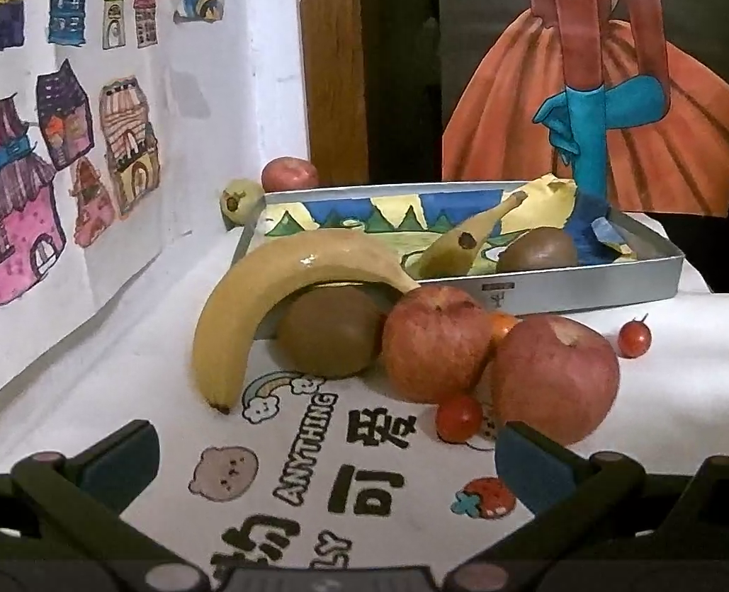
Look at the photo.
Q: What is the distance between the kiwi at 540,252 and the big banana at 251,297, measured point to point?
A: 200 millimeters
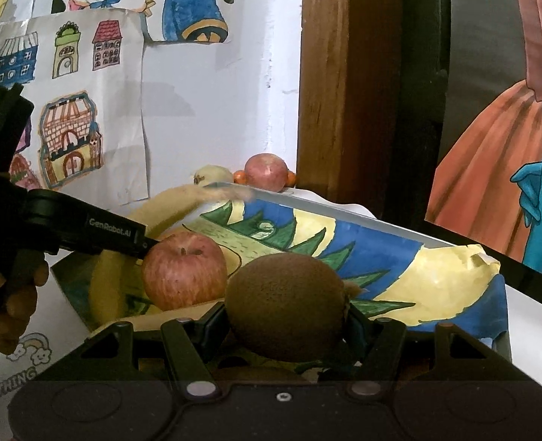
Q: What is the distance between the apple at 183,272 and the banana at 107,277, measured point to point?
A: 62 millimeters
